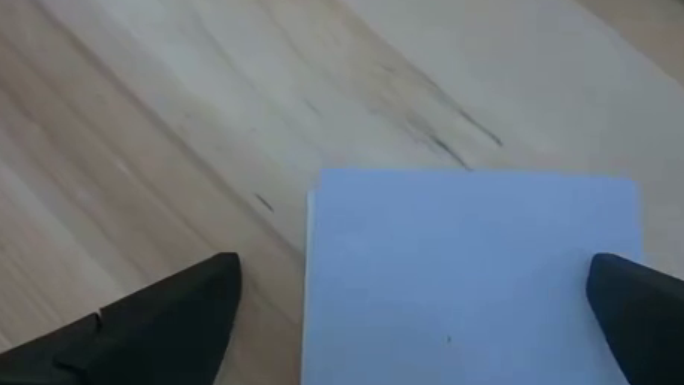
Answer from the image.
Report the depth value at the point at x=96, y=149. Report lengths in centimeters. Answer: around 10.0 centimeters
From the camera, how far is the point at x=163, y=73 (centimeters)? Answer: around 10.3 centimeters
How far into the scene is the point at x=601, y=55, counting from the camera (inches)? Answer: around 4.0 inches
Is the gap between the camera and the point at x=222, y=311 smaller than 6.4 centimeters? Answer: no
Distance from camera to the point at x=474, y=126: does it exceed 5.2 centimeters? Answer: yes
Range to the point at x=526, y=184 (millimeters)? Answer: around 94 millimeters
